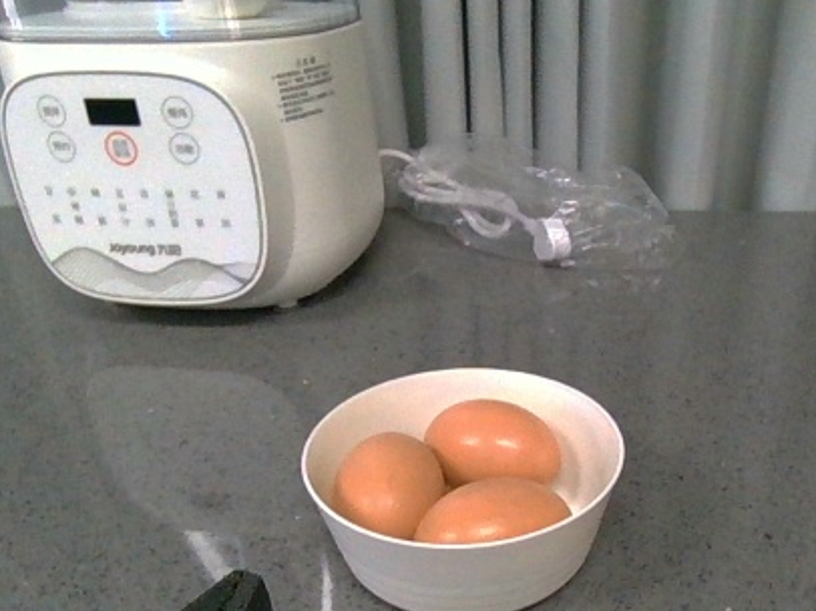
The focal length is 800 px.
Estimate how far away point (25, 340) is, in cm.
49.1
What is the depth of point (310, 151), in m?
0.462
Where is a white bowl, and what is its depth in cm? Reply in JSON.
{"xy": [493, 579], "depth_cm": 26.1}
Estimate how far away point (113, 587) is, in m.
0.298
